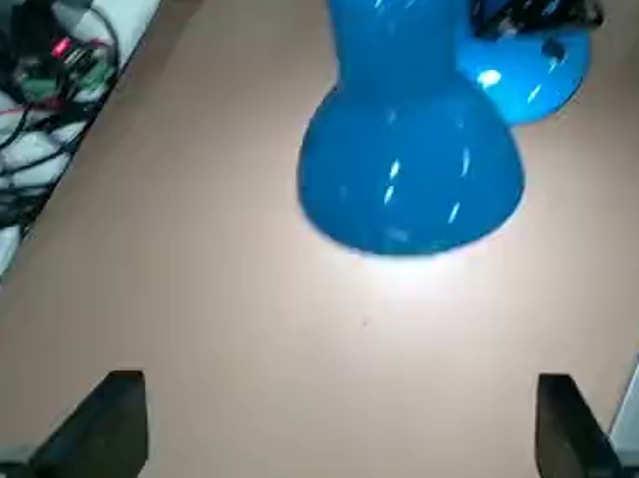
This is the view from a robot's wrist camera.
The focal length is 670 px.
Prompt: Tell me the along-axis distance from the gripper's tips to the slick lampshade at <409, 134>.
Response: 139 mm forward.

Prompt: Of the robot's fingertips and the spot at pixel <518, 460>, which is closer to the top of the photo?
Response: The robot's fingertips.

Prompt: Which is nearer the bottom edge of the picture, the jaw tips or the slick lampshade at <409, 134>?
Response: The jaw tips.

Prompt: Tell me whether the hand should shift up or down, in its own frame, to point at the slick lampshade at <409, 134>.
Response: Up.

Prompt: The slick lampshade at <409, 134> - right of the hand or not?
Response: Yep

